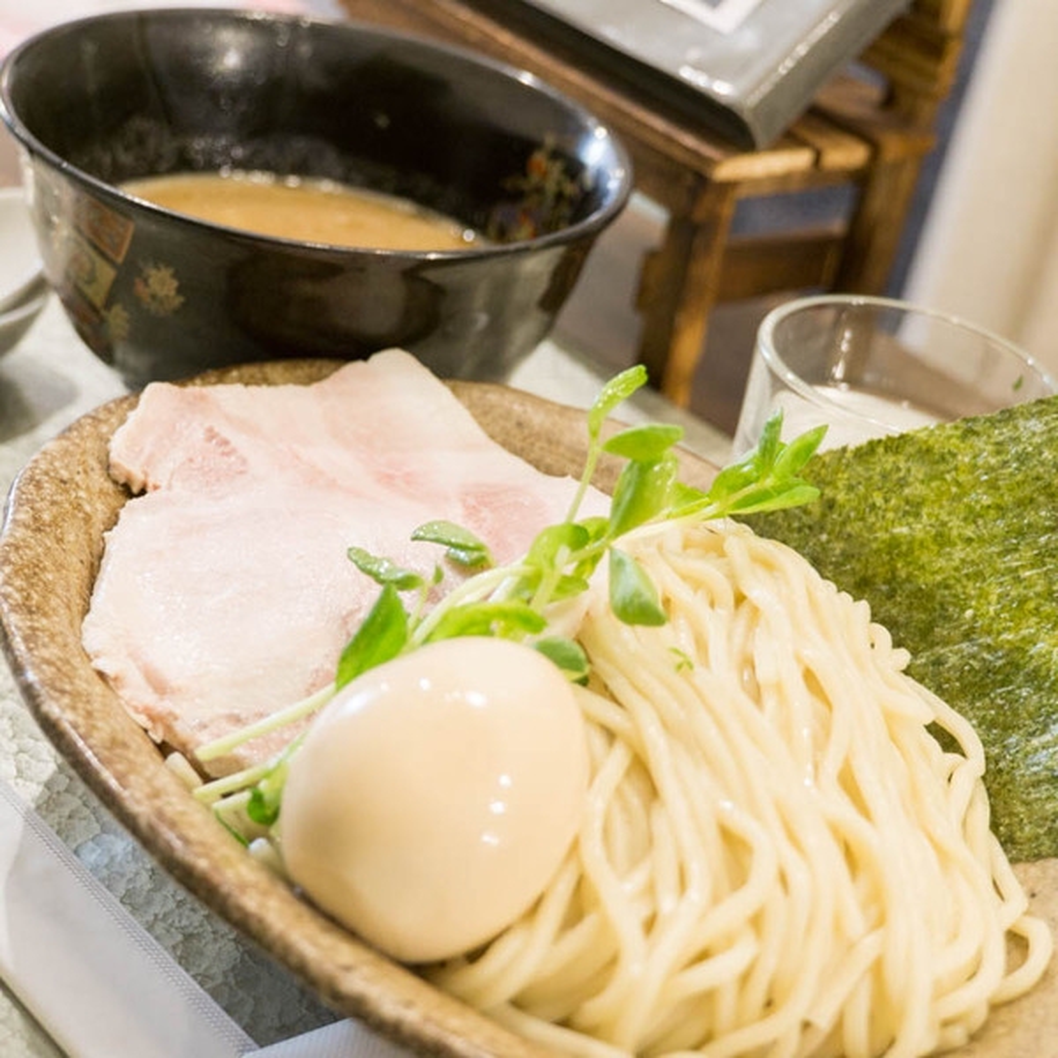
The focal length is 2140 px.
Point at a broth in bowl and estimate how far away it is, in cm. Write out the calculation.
Position in the image: (307, 210)
Endpoints: (124, 186), (480, 242)
Apparent size = sqrt((480 - 124)^2 + (242 - 186)^2) = 360 px
Physical size ≈ 9.5 cm
Distance from the camera = focal length * physical size / apparent size = 2140 * 9.5 / 360 = 56.5 cm
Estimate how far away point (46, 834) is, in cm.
40.0
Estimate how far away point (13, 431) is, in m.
0.523
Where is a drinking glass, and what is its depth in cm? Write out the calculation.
Position in the image: (879, 369)
Endpoints: (752, 372), (1037, 365)
Apparent size = sqrt((1037 - 752)^2 + (372 - 365)^2) = 285 px
Physical size ≈ 7.3 cm
Distance from the camera = focal length * physical size / apparent size = 2140 * 7.3 / 285 = 54.8 cm
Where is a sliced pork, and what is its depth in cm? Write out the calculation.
Position in the image: (284, 535)
Endpoints: (94, 658), (468, 415)
Apparent size = sqrt((468 - 94)^2 + (658 - 415)^2) = 446 px
Physical size ≈ 8.9 cm
Distance from the camera = focal length * physical size / apparent size = 2140 * 8.9 / 446 = 42.7 cm
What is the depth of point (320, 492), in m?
0.440
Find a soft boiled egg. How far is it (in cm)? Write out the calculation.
Position in the image: (438, 796)
Endpoints: (339, 919), (547, 662)
Apparent size = sqrt((547 - 339)^2 + (919 - 662)^2) = 331 px
Physical size ≈ 5.3 cm
Distance from the camera = focal length * physical size / apparent size = 2140 * 5.3 / 331 = 34.3 cm
